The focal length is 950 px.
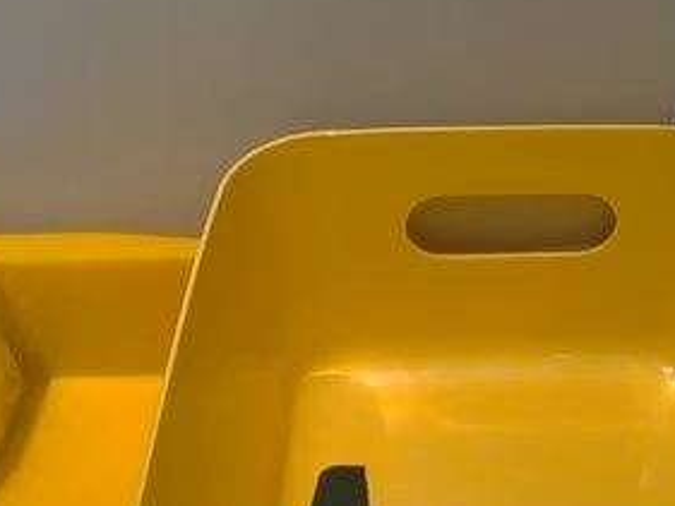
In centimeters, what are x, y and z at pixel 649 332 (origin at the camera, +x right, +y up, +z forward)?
(13.2, -3.3, 38.6)

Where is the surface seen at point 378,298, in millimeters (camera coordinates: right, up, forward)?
(17, -19, 386)

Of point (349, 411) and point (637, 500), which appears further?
point (349, 411)

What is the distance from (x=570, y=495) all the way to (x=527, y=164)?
0.130 metres

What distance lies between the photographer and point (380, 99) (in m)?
0.337

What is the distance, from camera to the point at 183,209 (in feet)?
1.251

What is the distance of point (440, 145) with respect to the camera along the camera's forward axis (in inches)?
13.32

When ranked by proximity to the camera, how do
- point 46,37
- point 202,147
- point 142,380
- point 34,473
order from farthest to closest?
point 142,380, point 34,473, point 202,147, point 46,37

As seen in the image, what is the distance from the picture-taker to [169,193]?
0.377 m

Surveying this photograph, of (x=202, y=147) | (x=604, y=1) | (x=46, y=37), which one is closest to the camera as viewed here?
(x=604, y=1)

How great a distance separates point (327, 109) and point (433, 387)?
0.422 ft

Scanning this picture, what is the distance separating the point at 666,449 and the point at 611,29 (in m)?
0.170

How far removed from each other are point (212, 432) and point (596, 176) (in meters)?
0.163

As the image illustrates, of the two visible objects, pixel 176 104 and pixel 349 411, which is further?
pixel 349 411

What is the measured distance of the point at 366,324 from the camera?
1.298 feet

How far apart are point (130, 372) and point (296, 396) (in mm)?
71

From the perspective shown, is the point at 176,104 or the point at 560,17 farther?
the point at 176,104

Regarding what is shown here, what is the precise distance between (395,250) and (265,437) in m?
0.086

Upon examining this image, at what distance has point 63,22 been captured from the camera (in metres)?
0.331

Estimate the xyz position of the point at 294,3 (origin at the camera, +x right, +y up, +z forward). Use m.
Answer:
(-0.013, 0.080, 0.315)

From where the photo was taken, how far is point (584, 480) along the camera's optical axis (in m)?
0.360

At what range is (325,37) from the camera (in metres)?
0.322

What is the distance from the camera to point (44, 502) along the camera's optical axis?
1.235ft
